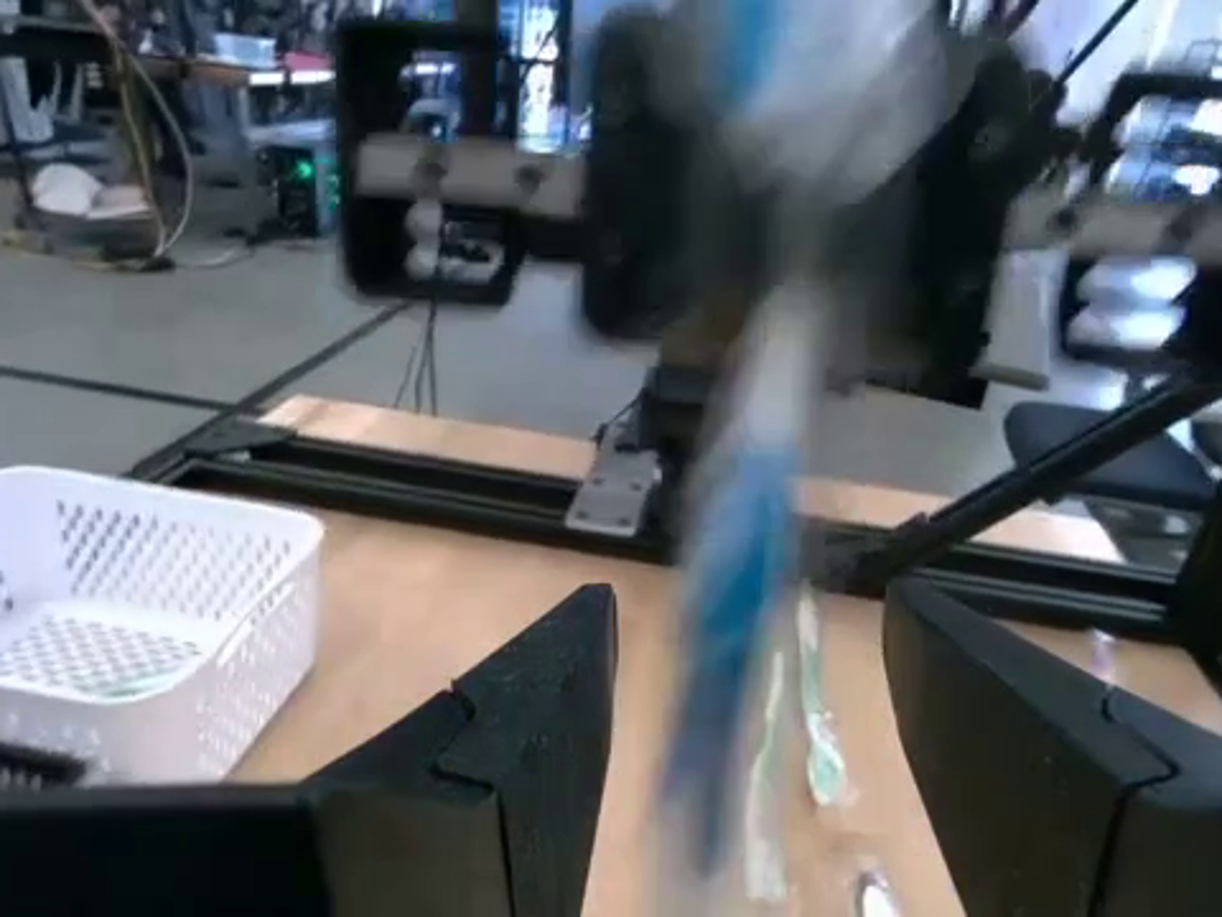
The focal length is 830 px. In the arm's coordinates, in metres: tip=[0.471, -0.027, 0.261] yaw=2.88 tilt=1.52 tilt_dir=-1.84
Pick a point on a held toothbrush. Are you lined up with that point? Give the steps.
Held toothbrush: pixel (734, 561)
Spot straight below the gripper: (745, 610)
Offset right in the picture ≈ -0.003 m
Offset up in the picture ≈ -0.007 m (measured parallel to the ground, though from here the point appears above the landing spot)
Picture right, in the arm's axes = (cos(yaw), sin(yaw)) = (cos(2.88), sin(2.88)) = (-0.966, 0.259)
Picture up, in the arm's axes = (-sin(yaw), cos(yaw)) = (-0.259, -0.966)
Move = offset right × picture right + offset up × picture up = -0.003 × (-0.966, 0.259) + (-0.007) × (-0.259, -0.966) = (0.005, 0.006) m
New position = tip + move = (0.471, -0.027) + (0.005, 0.006) = (0.476, -0.021) m
Distance to move = √(0.005² + 0.006²) = 0.008 m
Lined up (within 0.02 m)? 0.008 < 0.02, so yes
